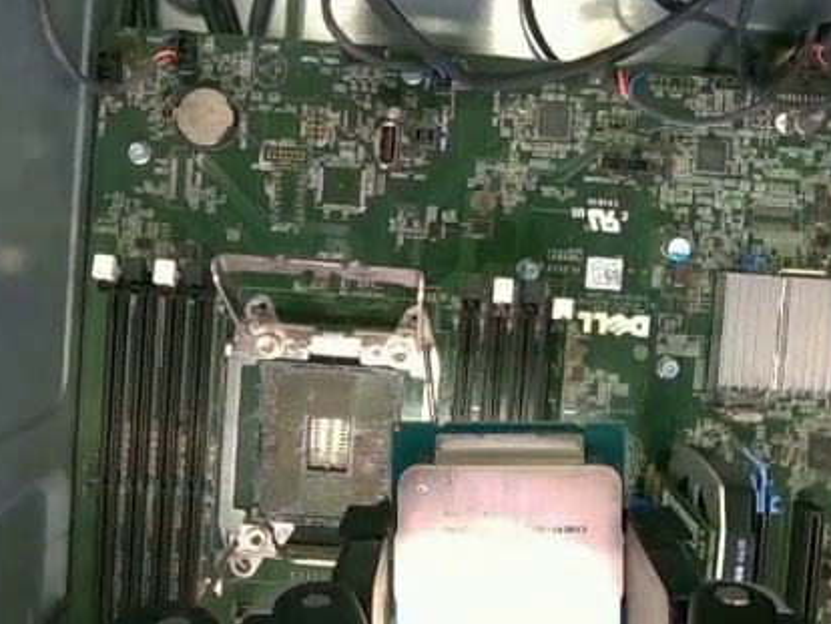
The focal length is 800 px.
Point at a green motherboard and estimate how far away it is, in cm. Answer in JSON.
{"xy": [631, 185], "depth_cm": 29.0}
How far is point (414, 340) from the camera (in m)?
0.284
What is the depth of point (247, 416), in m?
0.287
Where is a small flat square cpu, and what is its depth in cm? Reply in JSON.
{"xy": [506, 574], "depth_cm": 14.7}
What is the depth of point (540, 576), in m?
0.148
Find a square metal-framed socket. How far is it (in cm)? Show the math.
Location: (316, 446)
Endpoints: (324, 261), (330, 524)
Size in the image = sqrt((330 - 324)^2 + (524 - 261)^2) = 263 px
Physical size: about 9.6 cm
Distance from the camera = focal length * physical size / size in the image = 800 * 9.6 / 263 = 29.2 cm
